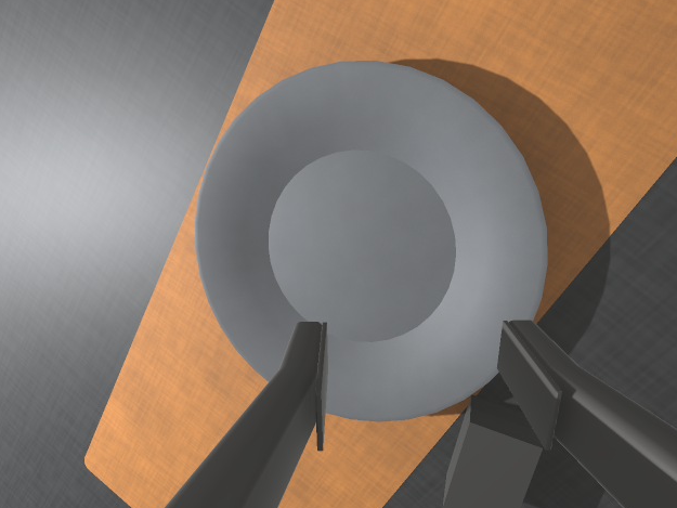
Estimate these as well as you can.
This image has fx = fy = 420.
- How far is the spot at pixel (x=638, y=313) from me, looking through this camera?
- 8.6 inches
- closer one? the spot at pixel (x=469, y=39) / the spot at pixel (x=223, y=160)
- the spot at pixel (x=469, y=39)
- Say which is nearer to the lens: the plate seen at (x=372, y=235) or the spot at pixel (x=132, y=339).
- the plate seen at (x=372, y=235)
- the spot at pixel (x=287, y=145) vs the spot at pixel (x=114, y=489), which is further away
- the spot at pixel (x=114, y=489)
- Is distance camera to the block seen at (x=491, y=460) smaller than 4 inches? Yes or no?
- no
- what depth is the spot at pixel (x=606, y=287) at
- 8.7 inches
